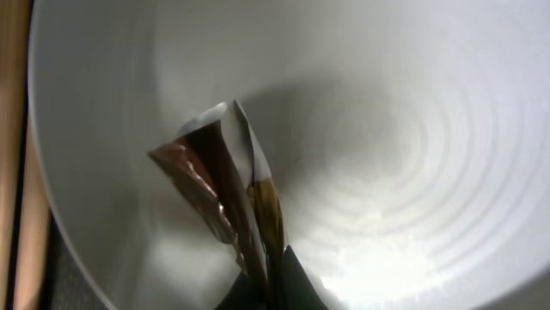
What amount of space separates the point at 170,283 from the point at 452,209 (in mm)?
103

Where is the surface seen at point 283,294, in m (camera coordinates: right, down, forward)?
(0.002, 0.031, 0.061)

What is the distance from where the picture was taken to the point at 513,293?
0.325 ft

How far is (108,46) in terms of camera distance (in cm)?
8.7

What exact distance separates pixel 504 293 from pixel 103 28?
0.165 metres

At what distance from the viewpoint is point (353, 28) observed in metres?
0.084

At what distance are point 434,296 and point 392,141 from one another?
0.209 feet

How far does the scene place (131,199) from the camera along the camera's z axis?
96mm

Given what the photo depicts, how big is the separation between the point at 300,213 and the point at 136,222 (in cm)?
5.8

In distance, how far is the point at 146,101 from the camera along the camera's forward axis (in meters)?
0.091

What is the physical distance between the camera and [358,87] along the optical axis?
0.088m

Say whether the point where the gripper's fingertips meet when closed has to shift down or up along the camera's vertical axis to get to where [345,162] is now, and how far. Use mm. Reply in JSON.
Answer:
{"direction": "up", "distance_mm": 32}

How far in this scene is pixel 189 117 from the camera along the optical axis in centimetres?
9.3

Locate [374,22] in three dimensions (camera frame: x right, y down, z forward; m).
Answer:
(0.030, -0.039, 0.083)

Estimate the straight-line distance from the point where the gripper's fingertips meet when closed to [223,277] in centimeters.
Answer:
2.3

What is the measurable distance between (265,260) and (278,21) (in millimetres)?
70

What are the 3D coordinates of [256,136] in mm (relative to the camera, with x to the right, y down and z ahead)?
(-5, -6, 93)

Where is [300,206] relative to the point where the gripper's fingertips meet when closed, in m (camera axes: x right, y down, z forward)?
(0.010, -0.017, 0.004)

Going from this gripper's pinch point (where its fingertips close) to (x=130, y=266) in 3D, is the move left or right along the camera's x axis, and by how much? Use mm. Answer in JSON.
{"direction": "left", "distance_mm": 48}

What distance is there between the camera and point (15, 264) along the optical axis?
106 mm

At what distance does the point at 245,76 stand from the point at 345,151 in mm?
41

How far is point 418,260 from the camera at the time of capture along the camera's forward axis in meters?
0.102
